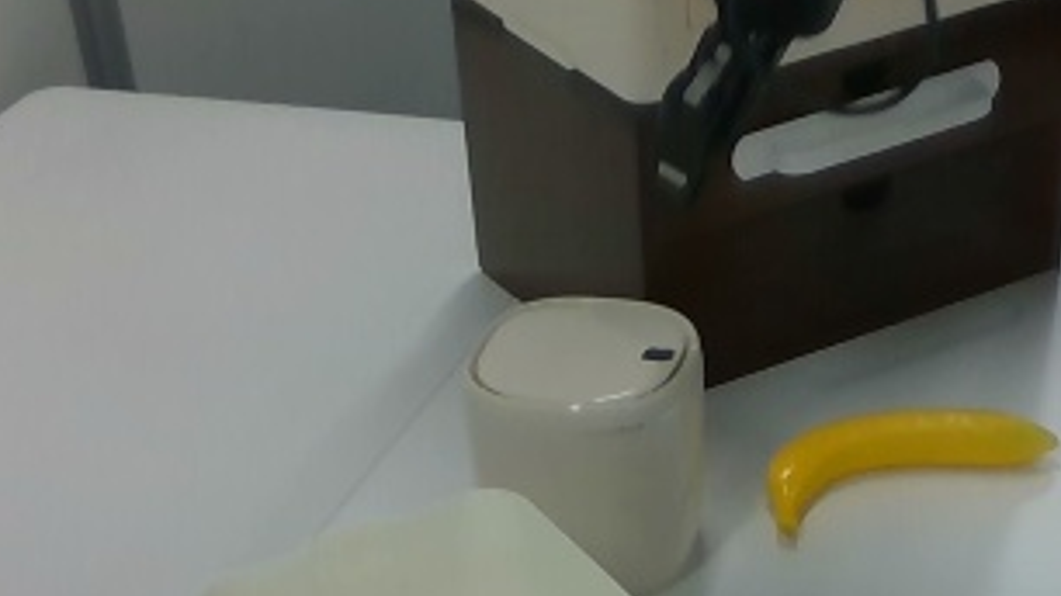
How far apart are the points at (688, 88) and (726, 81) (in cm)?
2.4
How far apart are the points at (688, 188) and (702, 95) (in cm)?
8.8
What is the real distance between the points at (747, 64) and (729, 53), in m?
0.015
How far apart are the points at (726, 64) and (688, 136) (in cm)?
4.1
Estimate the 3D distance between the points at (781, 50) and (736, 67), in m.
0.049
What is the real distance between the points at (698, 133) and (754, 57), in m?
0.050
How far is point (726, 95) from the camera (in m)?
1.074
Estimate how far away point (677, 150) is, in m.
1.092
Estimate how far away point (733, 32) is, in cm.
104.4
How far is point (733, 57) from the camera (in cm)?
104.8
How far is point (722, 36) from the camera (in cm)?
104.7
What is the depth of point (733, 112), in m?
1.087
